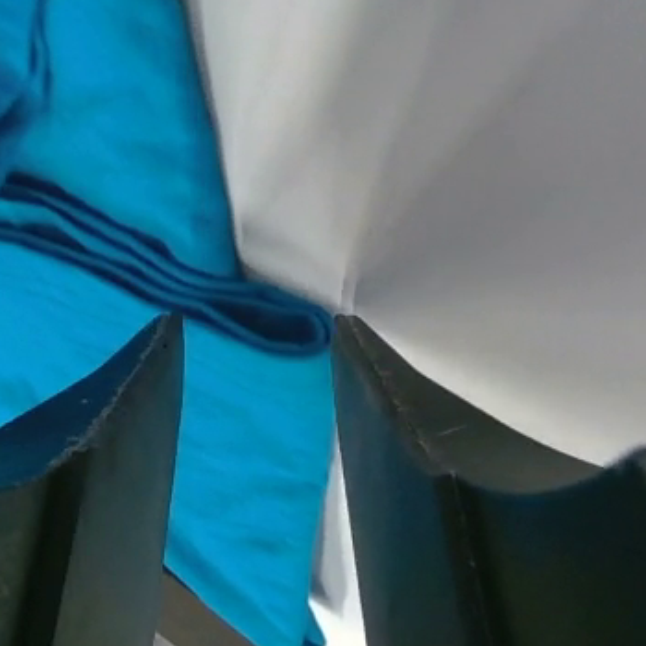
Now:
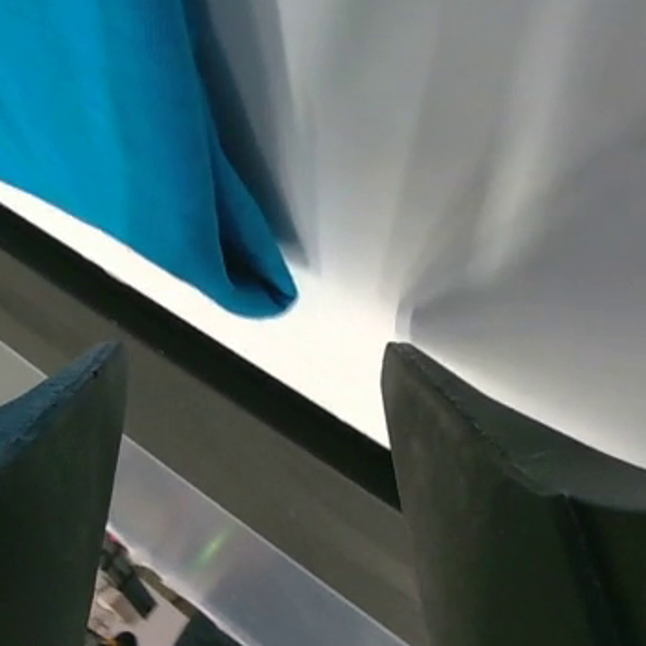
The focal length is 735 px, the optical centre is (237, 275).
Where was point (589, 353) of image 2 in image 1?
out of view
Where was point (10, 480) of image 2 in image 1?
on the gripper
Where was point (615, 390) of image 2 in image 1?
out of view
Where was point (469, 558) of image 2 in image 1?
on the gripper
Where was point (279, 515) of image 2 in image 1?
out of view
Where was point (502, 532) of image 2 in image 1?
on the gripper
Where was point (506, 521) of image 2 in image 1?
on the gripper
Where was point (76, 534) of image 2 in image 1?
on the gripper
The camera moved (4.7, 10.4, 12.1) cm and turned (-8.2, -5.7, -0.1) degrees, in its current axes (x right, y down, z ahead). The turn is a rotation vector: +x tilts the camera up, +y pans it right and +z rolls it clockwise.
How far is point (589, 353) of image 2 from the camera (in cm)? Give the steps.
In image 1: out of view, so can't triangulate
Depth by eye ≈ 13.8 cm
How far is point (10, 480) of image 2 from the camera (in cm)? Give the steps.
In image 1: it moves with the camera, so can't triangulate
Depth by eye ≈ 8.6 cm
